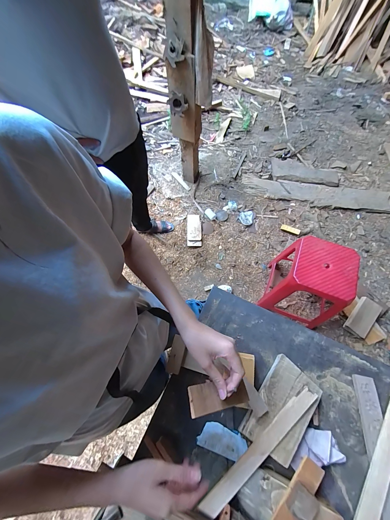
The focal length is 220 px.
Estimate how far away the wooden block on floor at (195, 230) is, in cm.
156.1
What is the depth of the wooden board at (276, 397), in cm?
49.1
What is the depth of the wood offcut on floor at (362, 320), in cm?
124.6
